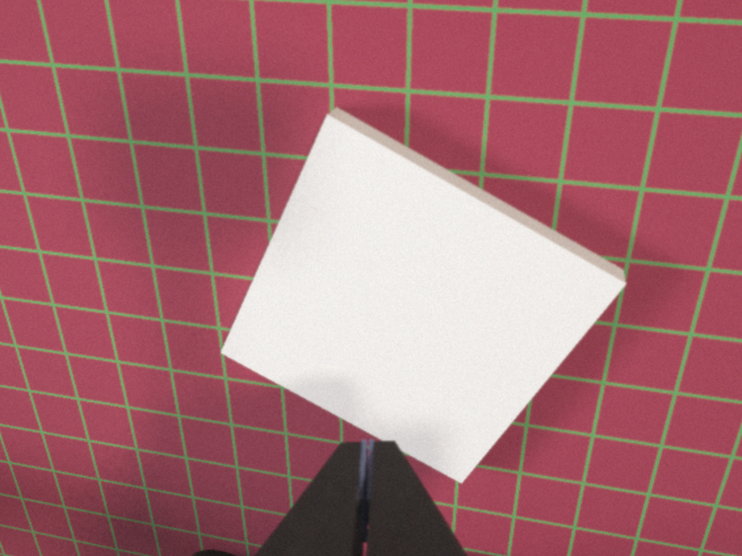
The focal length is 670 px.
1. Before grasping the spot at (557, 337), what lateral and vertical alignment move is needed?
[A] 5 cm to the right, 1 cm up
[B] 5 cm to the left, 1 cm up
[A] 5 cm to the right, 1 cm up
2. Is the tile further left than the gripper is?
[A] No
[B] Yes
[A] No
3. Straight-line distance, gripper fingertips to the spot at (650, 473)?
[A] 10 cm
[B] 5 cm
[A] 10 cm
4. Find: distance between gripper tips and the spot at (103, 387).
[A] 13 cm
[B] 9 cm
[A] 13 cm
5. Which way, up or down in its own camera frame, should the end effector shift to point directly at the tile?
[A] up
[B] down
[A] up
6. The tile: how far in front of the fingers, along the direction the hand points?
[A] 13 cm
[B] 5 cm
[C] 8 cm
[B] 5 cm
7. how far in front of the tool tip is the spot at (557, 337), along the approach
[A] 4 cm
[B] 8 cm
[A] 4 cm
